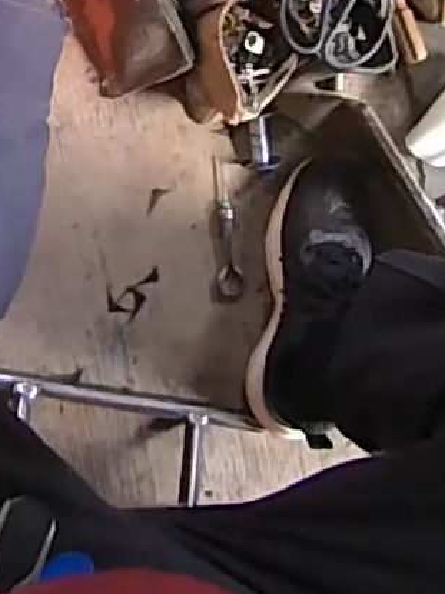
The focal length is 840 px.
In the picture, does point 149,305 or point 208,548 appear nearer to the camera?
point 208,548

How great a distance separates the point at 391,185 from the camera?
0.80 m

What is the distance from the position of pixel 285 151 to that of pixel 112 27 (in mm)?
201

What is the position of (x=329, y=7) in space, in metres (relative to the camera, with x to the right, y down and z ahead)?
(0.093, -0.249, 0.702)

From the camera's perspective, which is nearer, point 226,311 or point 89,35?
point 89,35

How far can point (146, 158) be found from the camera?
774mm

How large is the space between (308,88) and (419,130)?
4.48 inches

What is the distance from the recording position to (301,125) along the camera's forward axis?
2.582 feet

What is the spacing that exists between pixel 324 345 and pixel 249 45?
0.27 m

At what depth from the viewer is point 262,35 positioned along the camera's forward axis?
2.355ft

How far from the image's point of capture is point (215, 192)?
2.587ft

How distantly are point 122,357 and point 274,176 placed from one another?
0.22m

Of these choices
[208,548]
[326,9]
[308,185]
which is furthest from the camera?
[308,185]

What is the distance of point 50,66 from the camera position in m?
0.34

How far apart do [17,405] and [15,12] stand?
1.658 ft

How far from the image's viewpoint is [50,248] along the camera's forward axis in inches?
30.12

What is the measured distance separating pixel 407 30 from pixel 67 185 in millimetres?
347

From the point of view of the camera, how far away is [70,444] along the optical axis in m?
0.79

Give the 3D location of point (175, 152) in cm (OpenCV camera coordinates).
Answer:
(-4.5, -13.7, 77.9)

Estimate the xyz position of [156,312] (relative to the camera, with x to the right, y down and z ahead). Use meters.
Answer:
(-0.062, 0.014, 0.795)

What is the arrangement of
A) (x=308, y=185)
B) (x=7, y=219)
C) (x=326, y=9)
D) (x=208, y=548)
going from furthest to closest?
(x=308, y=185) > (x=326, y=9) > (x=208, y=548) > (x=7, y=219)

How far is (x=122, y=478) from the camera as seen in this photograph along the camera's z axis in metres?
0.81

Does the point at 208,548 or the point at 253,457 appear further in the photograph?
the point at 253,457
